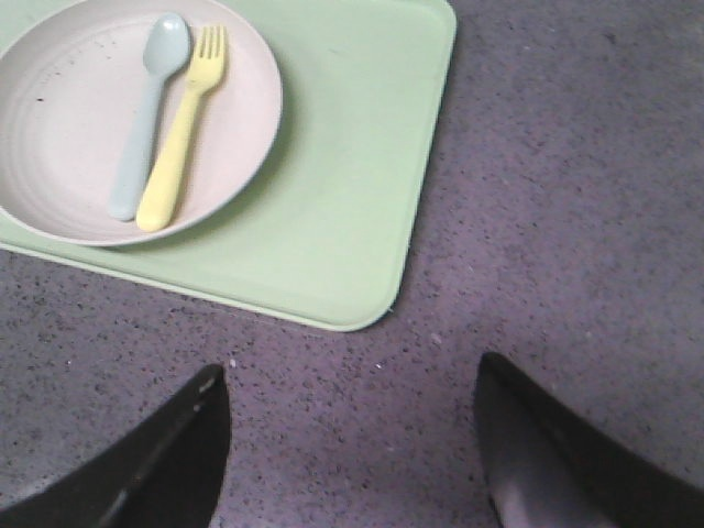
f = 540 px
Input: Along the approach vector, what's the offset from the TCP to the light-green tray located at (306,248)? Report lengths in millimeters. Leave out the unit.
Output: 216
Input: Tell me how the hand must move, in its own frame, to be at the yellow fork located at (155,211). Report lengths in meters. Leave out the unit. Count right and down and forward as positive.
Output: [-0.121, 0.022, 0.217]
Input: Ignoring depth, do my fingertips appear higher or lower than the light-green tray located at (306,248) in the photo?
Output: Lower
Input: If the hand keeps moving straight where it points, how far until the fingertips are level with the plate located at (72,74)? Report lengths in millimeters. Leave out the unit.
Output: 305
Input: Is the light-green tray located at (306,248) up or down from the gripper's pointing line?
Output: down
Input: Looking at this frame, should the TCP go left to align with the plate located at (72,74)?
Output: Yep
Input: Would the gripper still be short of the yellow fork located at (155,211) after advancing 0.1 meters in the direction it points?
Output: Yep
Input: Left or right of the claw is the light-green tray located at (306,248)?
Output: left
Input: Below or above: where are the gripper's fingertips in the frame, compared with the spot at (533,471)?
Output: Above
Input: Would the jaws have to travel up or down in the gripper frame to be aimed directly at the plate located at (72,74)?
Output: up
